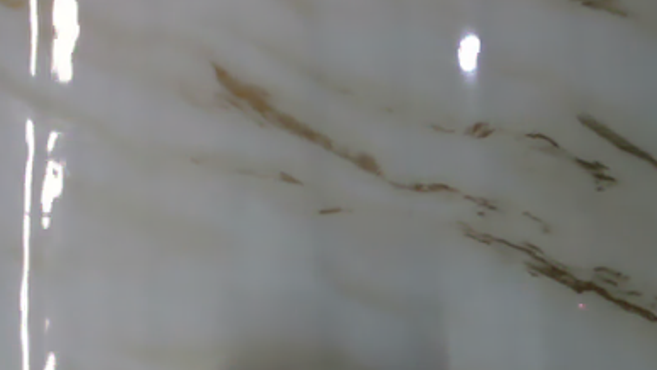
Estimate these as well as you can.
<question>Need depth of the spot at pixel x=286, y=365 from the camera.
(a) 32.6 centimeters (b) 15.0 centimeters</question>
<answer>a</answer>
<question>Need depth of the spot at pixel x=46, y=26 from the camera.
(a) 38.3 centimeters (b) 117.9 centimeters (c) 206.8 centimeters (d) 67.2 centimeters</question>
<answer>a</answer>
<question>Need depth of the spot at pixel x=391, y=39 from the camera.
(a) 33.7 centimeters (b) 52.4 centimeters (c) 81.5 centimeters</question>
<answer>a</answer>
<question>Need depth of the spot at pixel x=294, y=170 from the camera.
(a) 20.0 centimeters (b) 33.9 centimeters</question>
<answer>b</answer>
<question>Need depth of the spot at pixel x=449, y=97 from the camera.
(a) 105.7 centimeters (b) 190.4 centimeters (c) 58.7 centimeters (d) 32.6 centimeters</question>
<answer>d</answer>
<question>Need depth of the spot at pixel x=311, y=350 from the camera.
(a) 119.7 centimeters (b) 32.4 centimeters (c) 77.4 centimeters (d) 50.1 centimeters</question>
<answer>b</answer>
